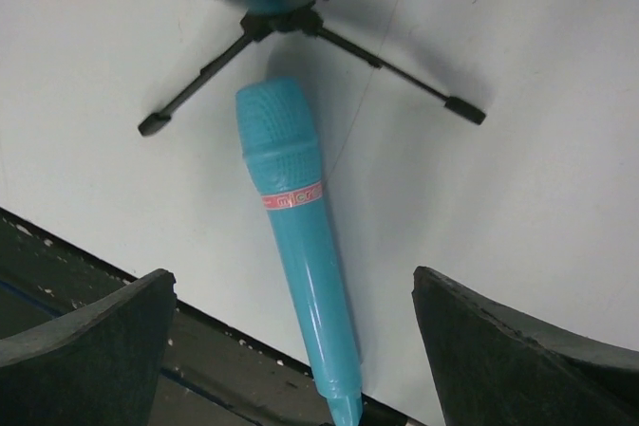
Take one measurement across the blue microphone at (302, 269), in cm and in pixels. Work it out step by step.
Real size ≈ 21.3 cm
Endpoints: (268, 80), (328, 405)
Apparent size = √((328 − 268)² + (405 − 80)²) = 330 px
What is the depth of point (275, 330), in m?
0.300
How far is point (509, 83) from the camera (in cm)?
22.5
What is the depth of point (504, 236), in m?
0.245
